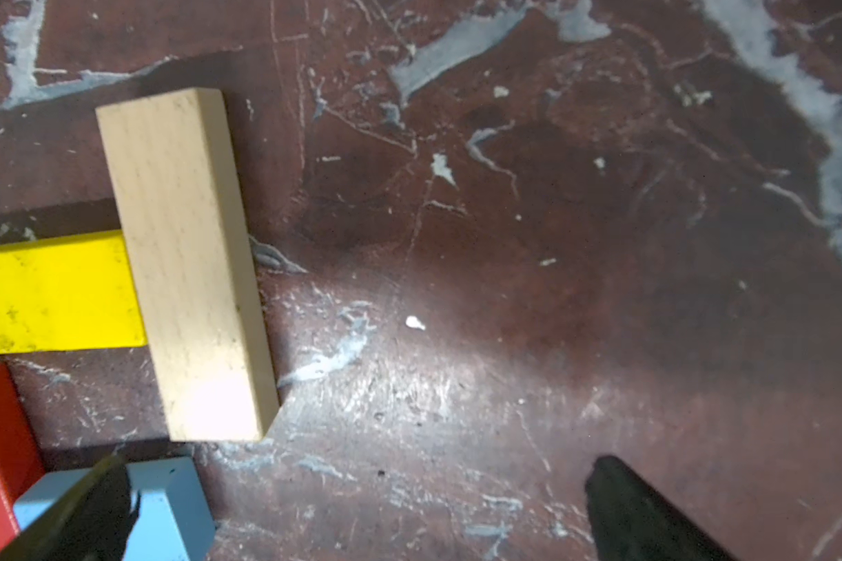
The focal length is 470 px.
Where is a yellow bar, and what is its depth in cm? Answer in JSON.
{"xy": [43, 295], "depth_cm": 13.5}
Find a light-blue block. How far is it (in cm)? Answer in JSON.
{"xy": [171, 536], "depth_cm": 14.1}
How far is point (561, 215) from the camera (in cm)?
11.5
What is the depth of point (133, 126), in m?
0.119
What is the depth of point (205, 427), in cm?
13.2
